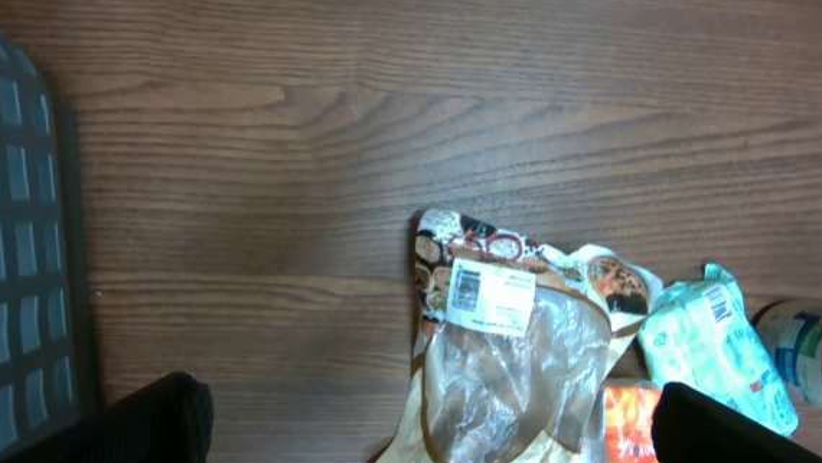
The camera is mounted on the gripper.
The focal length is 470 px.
Can I get the width of the white barcode label at <492, 290>?
A: 5 mm B: 47 mm C: 22 mm D: 10 mm

B: 47 mm

Which object has the greater depth, the white barcode label at <492, 290> or the snack bag at <697, 336>?
A: the snack bag B: the white barcode label

A: the snack bag

I'm wondering how far the snack bag at <697, 336> is from the white barcode label at <492, 290>.
A: 153 mm B: 655 mm C: 317 mm D: 74 mm

A: 153 mm

